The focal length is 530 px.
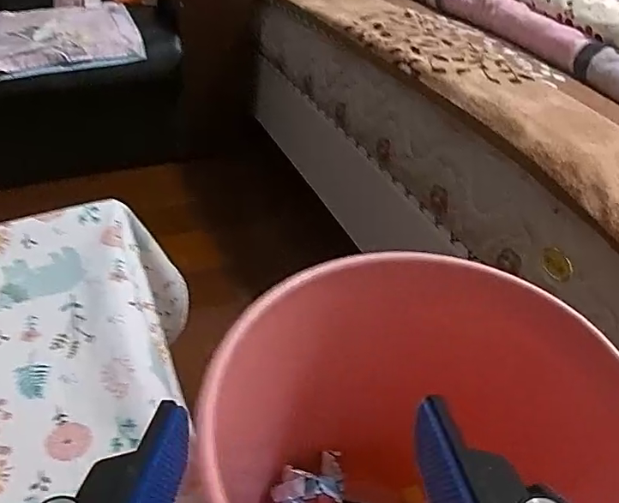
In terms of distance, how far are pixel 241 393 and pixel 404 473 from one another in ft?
0.651

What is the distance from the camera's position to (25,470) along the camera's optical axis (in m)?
0.198

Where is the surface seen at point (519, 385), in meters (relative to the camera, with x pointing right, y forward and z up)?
(0.127, 0.293, -0.079)

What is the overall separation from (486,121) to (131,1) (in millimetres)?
1154

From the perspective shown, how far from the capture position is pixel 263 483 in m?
0.324

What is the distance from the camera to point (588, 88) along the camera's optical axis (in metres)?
0.691

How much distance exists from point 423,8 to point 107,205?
88.2 cm

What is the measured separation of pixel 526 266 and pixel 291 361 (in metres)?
0.420

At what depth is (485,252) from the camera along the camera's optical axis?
2.158 feet

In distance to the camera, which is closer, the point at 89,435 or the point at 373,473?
the point at 89,435

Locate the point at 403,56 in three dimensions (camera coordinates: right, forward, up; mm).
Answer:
(140, 741, 290)

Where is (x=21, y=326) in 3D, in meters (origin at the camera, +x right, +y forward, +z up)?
(-0.162, 0.263, -0.041)

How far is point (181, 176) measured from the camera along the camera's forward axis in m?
1.286

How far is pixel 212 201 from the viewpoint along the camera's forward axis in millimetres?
1211

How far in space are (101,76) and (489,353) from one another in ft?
3.423

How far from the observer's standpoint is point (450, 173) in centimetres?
69.7

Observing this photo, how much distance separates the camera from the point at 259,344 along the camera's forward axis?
24.3cm

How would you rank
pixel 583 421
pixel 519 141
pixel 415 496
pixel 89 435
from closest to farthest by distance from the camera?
pixel 89 435 < pixel 583 421 < pixel 415 496 < pixel 519 141

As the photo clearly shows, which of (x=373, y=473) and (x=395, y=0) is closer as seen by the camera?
(x=373, y=473)

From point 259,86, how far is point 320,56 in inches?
13.41

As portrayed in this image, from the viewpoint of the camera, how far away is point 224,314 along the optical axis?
952 millimetres

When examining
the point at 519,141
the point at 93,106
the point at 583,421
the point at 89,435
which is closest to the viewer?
the point at 89,435

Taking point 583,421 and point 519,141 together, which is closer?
point 583,421
